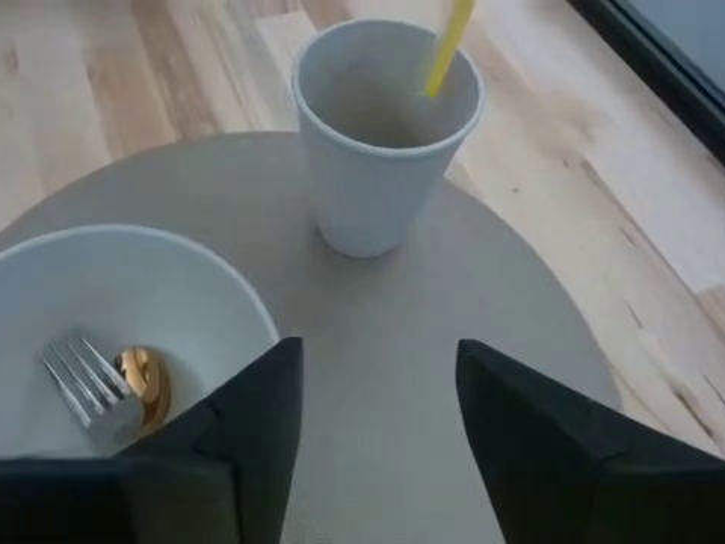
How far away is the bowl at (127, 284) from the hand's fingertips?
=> 0.155 meters
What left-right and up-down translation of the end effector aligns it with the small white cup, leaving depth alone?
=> 0.015 meters right, 0.034 meters up
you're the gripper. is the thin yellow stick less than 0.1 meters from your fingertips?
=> nope
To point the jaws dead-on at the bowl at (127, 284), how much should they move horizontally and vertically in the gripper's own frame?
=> 0.105 meters left, 0.027 meters down
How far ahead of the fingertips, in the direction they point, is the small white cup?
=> 0.178 meters
